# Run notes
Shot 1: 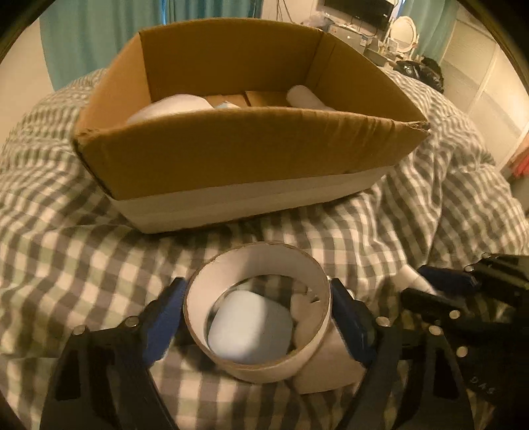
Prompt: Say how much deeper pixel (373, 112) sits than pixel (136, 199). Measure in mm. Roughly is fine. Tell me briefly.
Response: About 59 mm.

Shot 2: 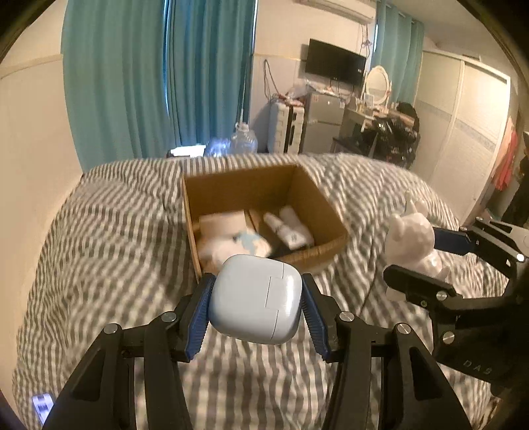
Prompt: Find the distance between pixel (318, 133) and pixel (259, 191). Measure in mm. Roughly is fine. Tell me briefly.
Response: Roughly 1881 mm.

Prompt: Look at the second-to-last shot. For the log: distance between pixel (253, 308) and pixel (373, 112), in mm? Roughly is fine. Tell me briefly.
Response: Looks like 192 mm.

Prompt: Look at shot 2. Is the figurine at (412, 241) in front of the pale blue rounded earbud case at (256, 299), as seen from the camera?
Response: no

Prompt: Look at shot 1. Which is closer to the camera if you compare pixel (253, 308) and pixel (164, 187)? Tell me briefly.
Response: Pixel (164, 187) is nearer the lens.

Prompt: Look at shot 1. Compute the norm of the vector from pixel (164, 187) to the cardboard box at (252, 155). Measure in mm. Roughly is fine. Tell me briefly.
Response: Looks like 43 mm.

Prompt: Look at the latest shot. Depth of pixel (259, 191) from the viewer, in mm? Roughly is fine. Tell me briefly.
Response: 396 mm.

